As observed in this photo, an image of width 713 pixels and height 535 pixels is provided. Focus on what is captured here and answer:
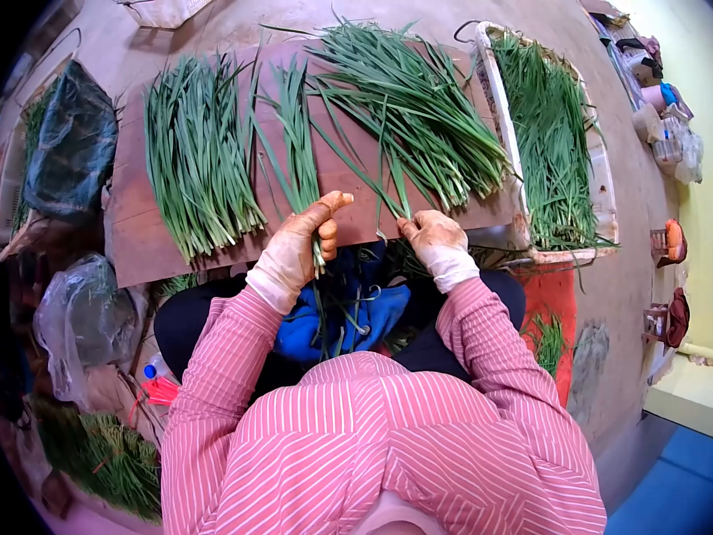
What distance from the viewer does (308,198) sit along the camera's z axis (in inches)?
13.53

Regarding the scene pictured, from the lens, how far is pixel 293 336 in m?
0.555

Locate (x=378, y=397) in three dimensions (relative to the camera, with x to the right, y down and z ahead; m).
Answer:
(0.018, 0.117, 0.226)

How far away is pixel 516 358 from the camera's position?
0.936 ft

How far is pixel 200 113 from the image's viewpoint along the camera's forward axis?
1.108 ft

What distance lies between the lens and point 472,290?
31.6cm

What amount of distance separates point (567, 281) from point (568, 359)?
382 mm

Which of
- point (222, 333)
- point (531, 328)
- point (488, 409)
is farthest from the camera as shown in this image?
point (531, 328)

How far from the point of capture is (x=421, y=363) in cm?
42.0

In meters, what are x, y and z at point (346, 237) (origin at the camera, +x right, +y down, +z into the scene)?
(-0.015, -0.048, 0.430)

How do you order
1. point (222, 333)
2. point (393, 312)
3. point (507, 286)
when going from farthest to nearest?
1. point (393, 312)
2. point (507, 286)
3. point (222, 333)

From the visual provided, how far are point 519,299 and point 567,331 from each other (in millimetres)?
921

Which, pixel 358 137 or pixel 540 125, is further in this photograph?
pixel 540 125

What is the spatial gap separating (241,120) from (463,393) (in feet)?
1.653

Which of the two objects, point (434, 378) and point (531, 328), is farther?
point (531, 328)

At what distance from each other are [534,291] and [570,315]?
0.291 meters

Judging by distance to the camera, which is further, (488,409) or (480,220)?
(480,220)

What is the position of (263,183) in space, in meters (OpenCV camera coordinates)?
(-0.146, -0.129, 0.394)

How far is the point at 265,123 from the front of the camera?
0.387 m

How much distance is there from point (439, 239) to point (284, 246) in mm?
194

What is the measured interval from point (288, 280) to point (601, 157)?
950 millimetres

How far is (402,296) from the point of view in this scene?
21.49 inches

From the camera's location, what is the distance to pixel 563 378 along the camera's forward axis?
0.920m
